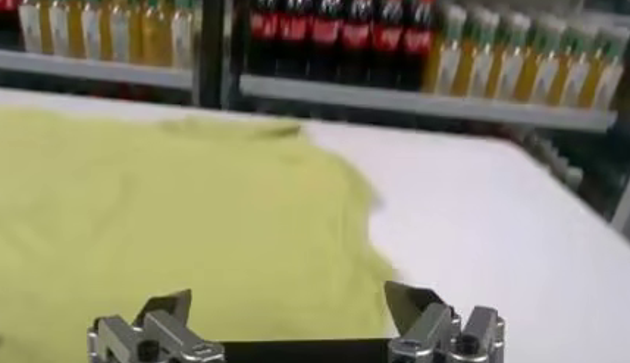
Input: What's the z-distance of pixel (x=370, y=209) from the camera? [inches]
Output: ~18.3 inches
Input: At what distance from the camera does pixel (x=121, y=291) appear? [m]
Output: ~0.308 metres
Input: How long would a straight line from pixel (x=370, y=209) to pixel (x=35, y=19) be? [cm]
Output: ~101.8 centimetres
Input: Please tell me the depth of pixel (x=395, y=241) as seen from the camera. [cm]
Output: ~42.1 centimetres
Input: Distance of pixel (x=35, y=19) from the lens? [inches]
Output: ~42.8 inches
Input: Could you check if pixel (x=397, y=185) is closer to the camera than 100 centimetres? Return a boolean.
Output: true
